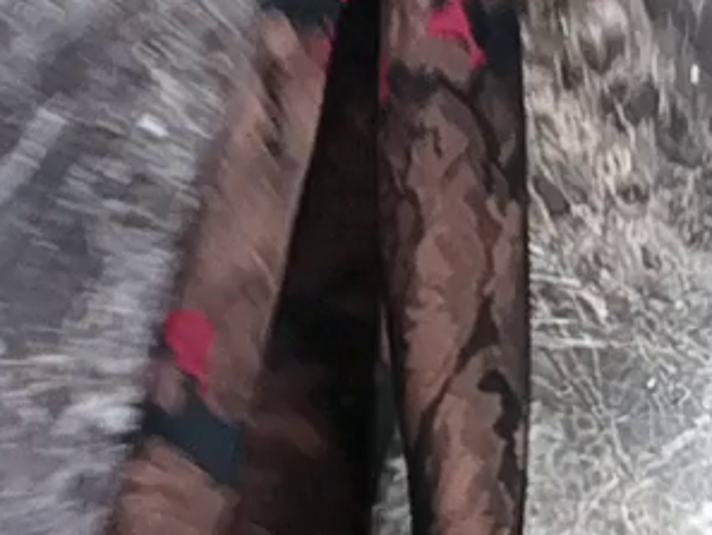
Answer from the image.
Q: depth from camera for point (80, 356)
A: 6.9 in
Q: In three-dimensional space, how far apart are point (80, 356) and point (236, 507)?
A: 1.9 in
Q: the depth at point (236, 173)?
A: 7.4 in
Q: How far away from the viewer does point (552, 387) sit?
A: 6.6 in
